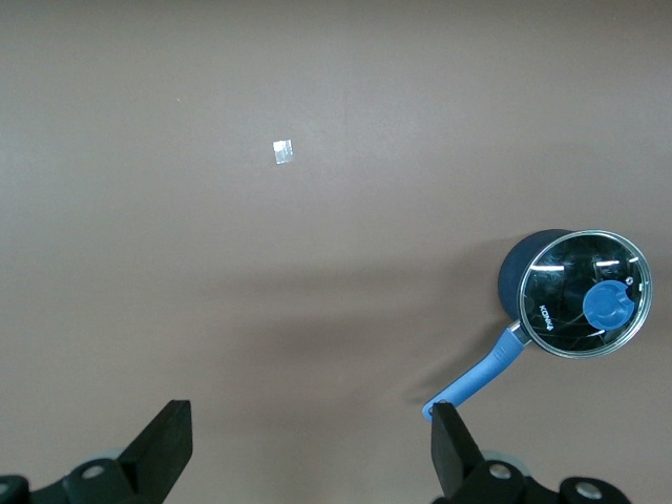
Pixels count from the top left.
<question>Going by the picture, should the blue handle be shifted left or right to make it less off-centre?</question>
<answer>Left</answer>
<question>As the camera sees it, are both 'the gripper isn't right of the blue handle' and 'the blue handle isn't left of the gripper' true?</question>
<answer>Yes</answer>
